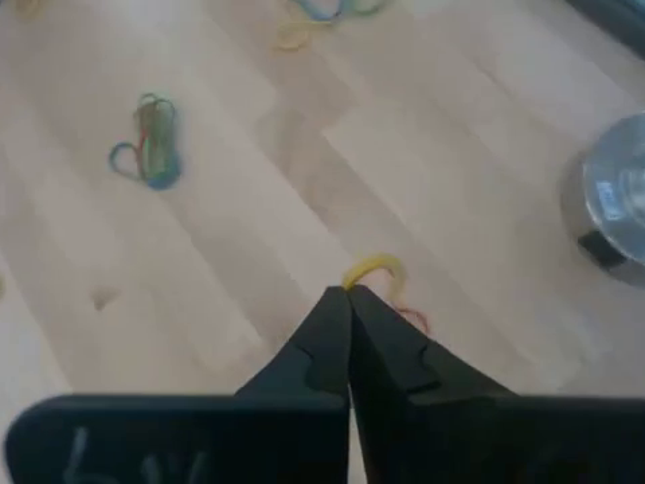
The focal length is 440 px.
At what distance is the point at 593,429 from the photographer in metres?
0.036

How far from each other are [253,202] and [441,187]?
153 millimetres

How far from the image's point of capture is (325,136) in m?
0.373

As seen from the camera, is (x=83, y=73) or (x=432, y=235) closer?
(x=432, y=235)

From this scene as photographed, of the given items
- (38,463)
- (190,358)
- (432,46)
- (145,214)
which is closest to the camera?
(38,463)

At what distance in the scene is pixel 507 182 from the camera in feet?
1.153

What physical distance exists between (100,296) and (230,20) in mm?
282

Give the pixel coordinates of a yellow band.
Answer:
[375, 270]

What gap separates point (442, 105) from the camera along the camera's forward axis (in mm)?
374

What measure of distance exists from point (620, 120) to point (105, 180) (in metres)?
0.432

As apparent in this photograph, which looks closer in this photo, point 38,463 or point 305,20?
point 38,463

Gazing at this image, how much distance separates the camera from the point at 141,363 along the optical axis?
330mm

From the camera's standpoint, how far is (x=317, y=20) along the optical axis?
15.98 inches

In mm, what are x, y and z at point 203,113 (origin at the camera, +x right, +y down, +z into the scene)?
(-108, -116, 387)

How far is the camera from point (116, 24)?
16.59 inches

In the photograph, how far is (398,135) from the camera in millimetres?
369

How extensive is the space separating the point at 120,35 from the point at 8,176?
17.3 cm

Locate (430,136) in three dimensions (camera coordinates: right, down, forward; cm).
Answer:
(8.9, -8.7, 36.7)
